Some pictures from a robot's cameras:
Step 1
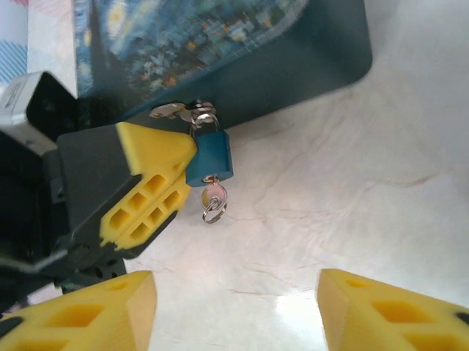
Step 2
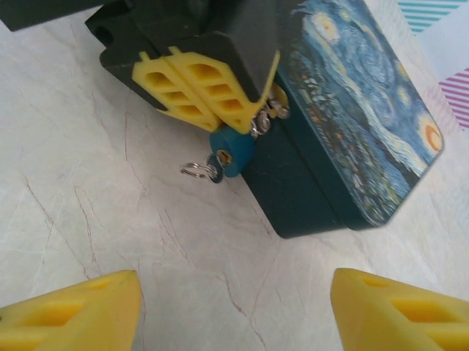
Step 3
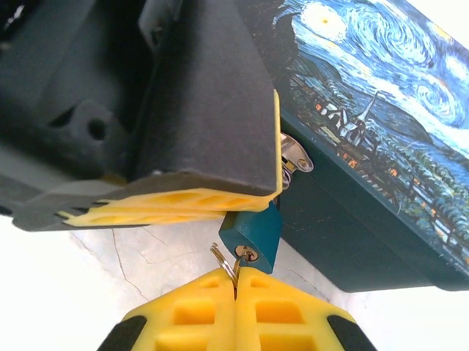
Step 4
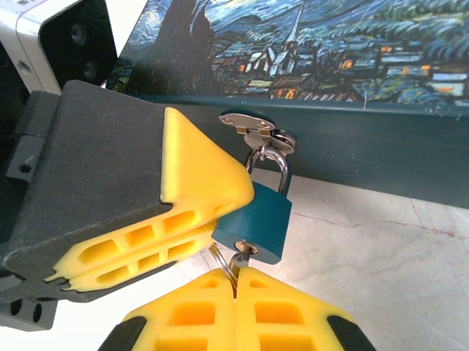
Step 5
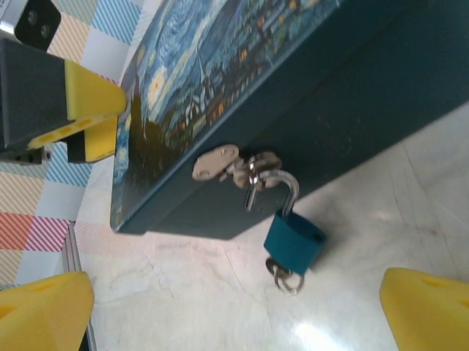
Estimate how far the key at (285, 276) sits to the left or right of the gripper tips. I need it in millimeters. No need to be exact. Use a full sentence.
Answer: Lining my fingers up with the key at (285, 276) takes a sideways move of 26 millimetres right.
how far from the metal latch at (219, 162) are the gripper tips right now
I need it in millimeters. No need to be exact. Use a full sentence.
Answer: From the end effector fingertips to the metal latch at (219, 162) it is 42 millimetres.
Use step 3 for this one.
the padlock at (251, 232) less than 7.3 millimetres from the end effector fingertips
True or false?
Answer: false
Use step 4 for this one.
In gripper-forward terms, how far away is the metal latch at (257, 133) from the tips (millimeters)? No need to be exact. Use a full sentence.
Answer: The remaining forward travel before the fingers are even with the metal latch at (257, 133) is 40 millimetres.
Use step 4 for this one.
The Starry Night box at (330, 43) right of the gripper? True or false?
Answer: true
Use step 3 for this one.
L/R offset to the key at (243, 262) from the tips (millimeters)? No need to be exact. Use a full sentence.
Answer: Measured sideways from the fingers, the position of the key at (243, 262) is 3 millimetres right.
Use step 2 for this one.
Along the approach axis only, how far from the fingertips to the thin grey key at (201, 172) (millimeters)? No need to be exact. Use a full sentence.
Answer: Ignoring sideways offset, the thin grey key at (201, 172) is ahead of the fingertips along the tool axis by 53 millimetres.
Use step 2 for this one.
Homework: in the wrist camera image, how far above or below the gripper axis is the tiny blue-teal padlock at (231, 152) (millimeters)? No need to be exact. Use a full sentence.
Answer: In tool coordinates, the vertical delta from the gripper's pointing axis to the tiny blue-teal padlock at (231, 152) is 21 millimetres up.
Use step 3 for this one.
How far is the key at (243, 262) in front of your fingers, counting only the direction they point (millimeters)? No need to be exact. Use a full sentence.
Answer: The fingertips would draw even with the key at (243, 262) after a forward move of 9 millimetres.
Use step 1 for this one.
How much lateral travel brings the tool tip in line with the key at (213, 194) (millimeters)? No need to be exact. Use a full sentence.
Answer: The left-right offset of the key at (213, 194) with respect to the end effector is 10 millimetres left.
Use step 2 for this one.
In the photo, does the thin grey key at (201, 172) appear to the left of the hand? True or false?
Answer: true
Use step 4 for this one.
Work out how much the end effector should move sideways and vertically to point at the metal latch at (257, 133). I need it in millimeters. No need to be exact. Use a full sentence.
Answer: In the wrist camera view, aligning the jaws with the metal latch at (257, 133) takes a move of 8 millimetres right and 38 millimetres up.
